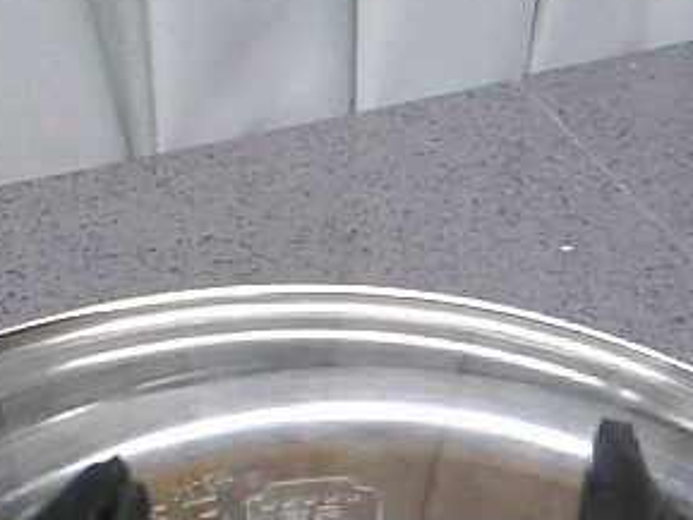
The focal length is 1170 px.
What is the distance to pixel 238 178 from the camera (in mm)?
508

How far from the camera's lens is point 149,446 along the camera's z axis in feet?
0.650

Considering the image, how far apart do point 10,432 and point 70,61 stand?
310 mm

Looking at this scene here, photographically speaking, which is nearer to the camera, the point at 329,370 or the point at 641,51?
the point at 329,370

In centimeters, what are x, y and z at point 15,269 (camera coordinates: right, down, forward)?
(-12.7, 0.4, 45.8)

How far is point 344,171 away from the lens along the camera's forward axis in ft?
1.685

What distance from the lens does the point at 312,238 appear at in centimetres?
47.5

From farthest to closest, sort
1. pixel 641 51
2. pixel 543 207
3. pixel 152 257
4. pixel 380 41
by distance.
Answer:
pixel 641 51
pixel 380 41
pixel 543 207
pixel 152 257

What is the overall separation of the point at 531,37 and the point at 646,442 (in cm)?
40.0

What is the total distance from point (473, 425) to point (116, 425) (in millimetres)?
61

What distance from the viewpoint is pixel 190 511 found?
19.7cm

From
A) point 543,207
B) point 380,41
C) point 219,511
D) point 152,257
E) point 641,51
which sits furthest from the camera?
point 641,51

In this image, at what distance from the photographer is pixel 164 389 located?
0.202m

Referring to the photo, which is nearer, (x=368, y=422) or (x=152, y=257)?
(x=368, y=422)

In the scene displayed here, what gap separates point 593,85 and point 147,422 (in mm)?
420

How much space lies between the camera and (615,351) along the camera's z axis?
0.204 m

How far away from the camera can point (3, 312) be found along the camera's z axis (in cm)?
43.8

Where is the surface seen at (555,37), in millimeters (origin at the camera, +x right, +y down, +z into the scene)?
(102, -109, 576)

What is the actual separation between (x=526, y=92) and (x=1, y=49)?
244 millimetres

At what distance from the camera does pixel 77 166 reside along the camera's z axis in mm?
511

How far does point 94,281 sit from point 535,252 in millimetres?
173

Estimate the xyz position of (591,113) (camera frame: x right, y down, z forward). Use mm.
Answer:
(115, -69, 553)

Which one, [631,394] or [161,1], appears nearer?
[631,394]
